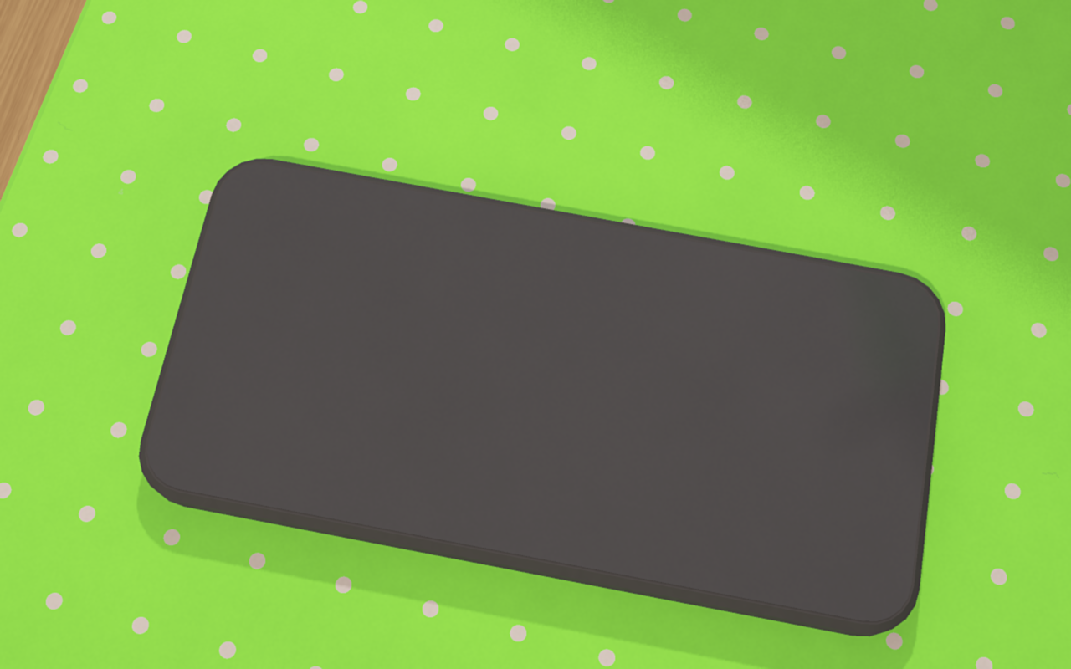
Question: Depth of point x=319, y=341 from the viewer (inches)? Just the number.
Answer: 10.0

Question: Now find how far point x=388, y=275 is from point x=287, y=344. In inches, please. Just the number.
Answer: 0.9

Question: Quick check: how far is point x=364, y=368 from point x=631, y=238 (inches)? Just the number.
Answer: 2.2

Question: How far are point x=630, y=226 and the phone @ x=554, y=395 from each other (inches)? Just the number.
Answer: 1.5

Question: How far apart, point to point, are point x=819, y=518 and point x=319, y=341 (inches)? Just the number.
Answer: 3.8

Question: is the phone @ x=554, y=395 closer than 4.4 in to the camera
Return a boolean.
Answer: false

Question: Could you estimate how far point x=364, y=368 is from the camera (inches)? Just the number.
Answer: 9.9

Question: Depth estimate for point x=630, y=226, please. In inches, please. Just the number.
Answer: 10.3

